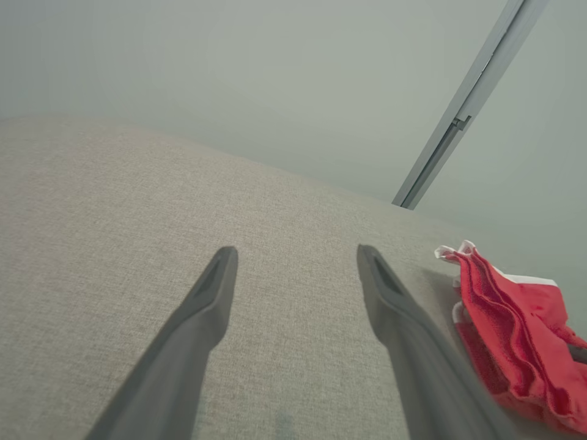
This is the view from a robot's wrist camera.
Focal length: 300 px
Of the surface at (455, 152) and the surface at (98, 407), the more distant from the viewpoint is the surface at (455, 152).
Comparing the surface at (535, 36) and the surface at (239, 229), the more distant object is the surface at (535, 36).
From where the picture was taken, the surface at (380, 20) is about 575 millimeters away.
The z-distance from the camera to the surface at (68, 110) is 650 millimeters.
The surface at (271, 94) lies at roughly 641 millimeters from the camera.
